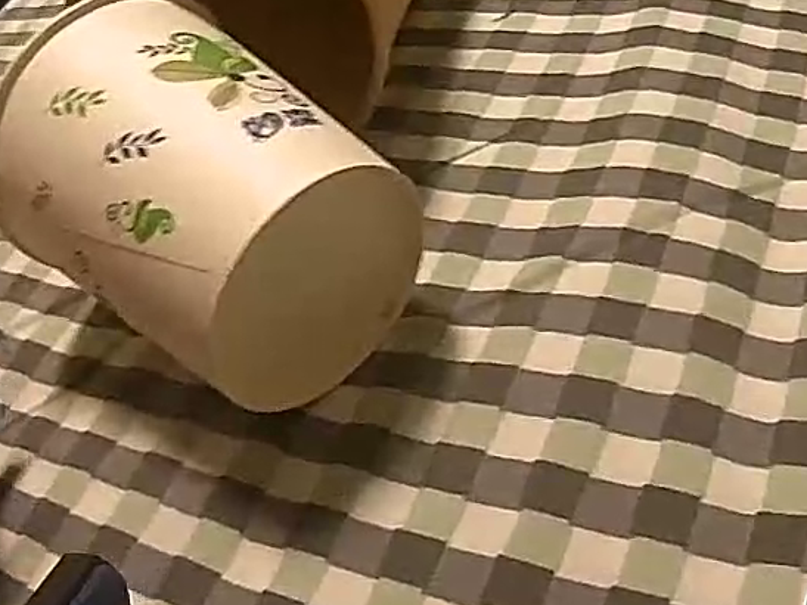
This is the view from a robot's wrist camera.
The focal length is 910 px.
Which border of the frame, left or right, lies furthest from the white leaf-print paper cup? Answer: Right.
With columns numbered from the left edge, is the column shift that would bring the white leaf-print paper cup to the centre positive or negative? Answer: Positive.
